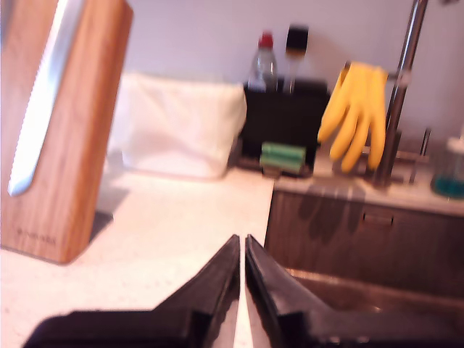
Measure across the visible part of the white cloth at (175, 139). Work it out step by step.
True size ≈ 17.6 cm
Endpoints: (172, 175), (182, 80)
Apparent size = √((182 - 172)² + (175 - 80)²) = 96 px
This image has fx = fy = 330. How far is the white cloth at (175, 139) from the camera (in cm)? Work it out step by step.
Distance = focal length · true size / apparent size = 330 · 17.6 / 96 = 60.5 cm
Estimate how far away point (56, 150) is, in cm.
34.3
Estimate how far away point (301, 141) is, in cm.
72.8
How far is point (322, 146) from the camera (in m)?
0.845
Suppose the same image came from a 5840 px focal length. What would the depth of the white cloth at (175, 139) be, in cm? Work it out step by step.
Distance = focal length · true size / apparent size = 5840 · 17.6 / 96 = 1070.7 cm
